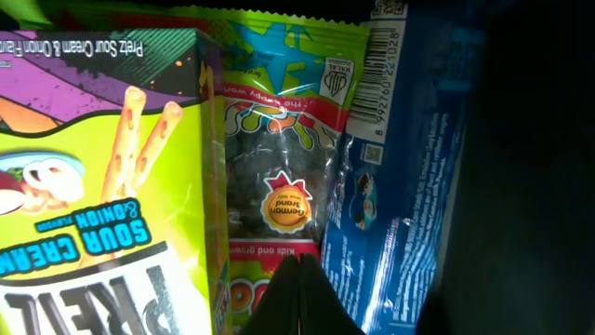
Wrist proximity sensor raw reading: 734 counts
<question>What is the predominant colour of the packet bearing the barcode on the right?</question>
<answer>Dark blue</answer>
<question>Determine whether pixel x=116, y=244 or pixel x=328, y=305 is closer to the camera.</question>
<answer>pixel x=328, y=305</answer>
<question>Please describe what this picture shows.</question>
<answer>The picture shows a sour cream and onion Pretz box, a colourful packet with a gold and red emblem, and a blue packet with a barcode side by side against dark surroundings, with a dark gripper at the bottom edge.</answer>
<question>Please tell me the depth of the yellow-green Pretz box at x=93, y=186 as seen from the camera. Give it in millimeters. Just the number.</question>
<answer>87</answer>
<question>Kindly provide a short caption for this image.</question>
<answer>Packaged snacks viewed from a gripper camera</answer>
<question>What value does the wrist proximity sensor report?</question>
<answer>The wrist proximity sensor reports a raw reading of 734 counts.</answer>
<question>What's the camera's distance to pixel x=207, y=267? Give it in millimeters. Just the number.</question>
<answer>95</answer>
